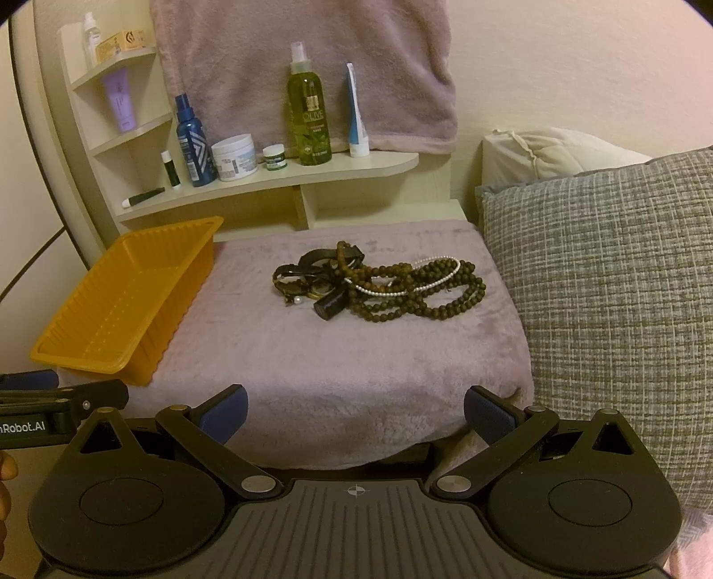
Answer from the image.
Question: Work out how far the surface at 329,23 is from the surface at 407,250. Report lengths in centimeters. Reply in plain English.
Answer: In the real scene, the surface at 329,23 and the surface at 407,250 are separated by 34.5 centimeters, point to point.

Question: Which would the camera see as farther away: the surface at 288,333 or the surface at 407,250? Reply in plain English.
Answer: For the surface at 288,333 versus the surface at 407,250, the deeper object is the surface at 407,250.

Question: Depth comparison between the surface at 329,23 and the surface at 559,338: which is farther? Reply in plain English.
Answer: Of the surface at 329,23 and the surface at 559,338, the more distant from the viewpoint is the surface at 329,23.

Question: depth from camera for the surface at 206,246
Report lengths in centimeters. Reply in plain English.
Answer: The camera sees the surface at 206,246 at a depth of 40.4 centimeters.

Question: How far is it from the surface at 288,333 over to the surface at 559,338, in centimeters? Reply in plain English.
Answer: The vector from the surface at 288,333 to the surface at 559,338 has a length of 27.7 centimeters.

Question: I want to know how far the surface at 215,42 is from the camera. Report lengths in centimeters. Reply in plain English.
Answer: The scene depth at the surface at 215,42 is 33.9 centimeters.

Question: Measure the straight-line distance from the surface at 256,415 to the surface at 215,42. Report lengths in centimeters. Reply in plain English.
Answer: The estimated distance from the surface at 215,42 to the surface at 256,415 is 51.2 centimeters.

